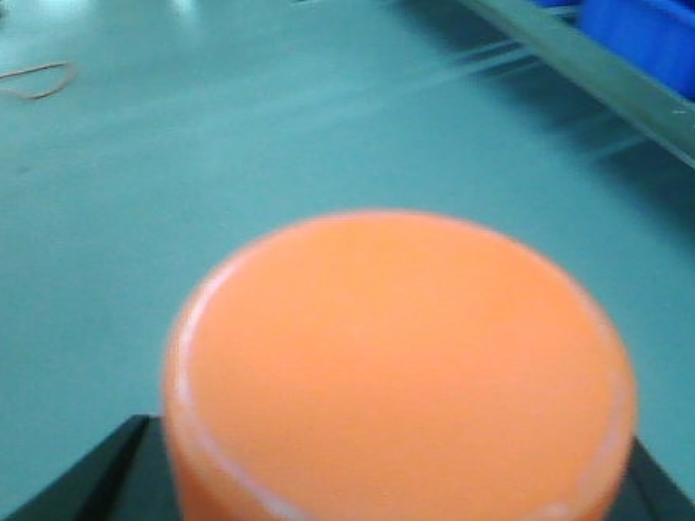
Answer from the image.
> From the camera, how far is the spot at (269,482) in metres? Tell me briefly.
Looks like 0.08 metres.
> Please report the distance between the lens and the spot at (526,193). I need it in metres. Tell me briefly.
Estimated at 1.82 metres.
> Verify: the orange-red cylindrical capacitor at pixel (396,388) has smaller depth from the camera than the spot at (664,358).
yes
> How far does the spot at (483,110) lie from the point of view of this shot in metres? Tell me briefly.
Close to 2.07 metres.
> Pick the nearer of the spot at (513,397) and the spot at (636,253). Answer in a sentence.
That's the spot at (513,397).
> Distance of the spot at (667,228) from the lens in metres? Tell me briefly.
Somewhere near 1.72 metres.
